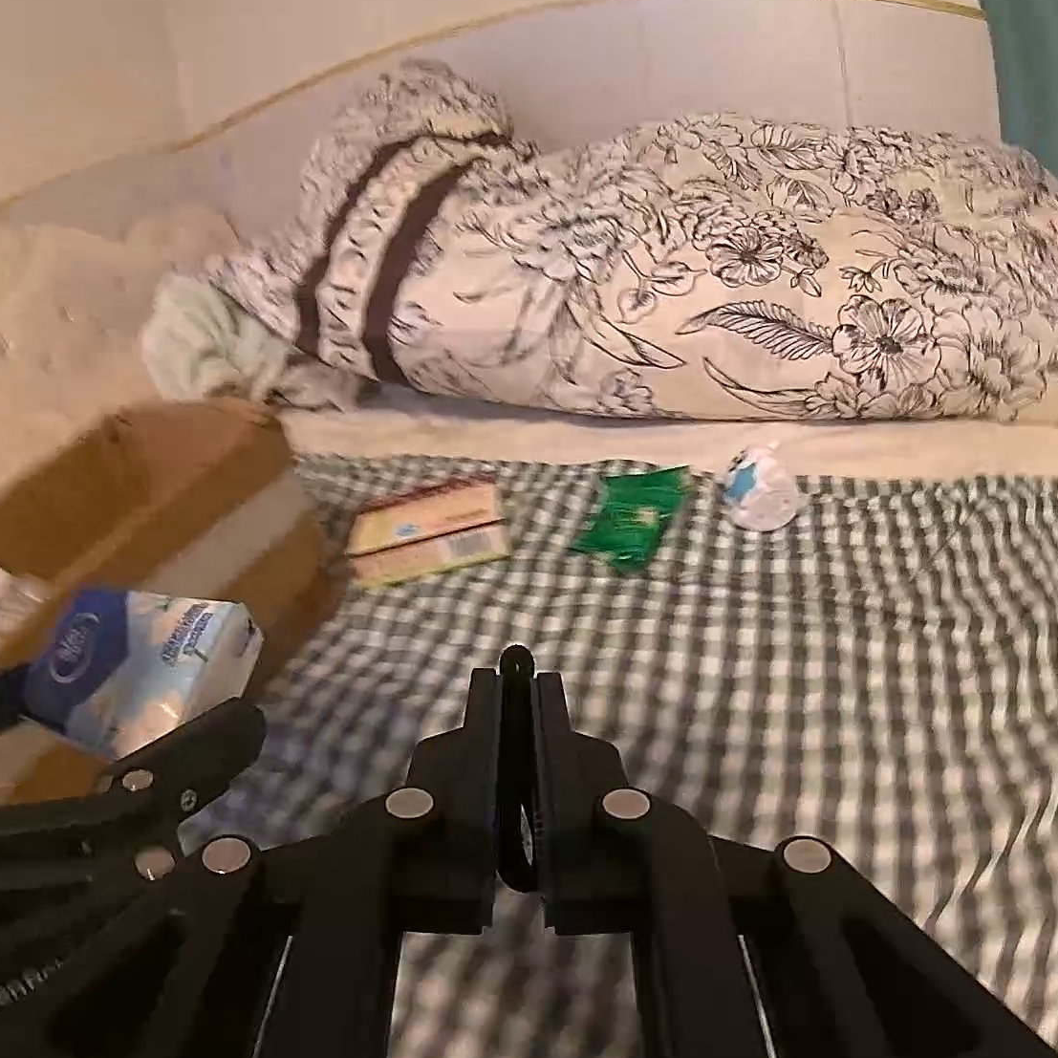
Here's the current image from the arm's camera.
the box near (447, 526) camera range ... 381mm
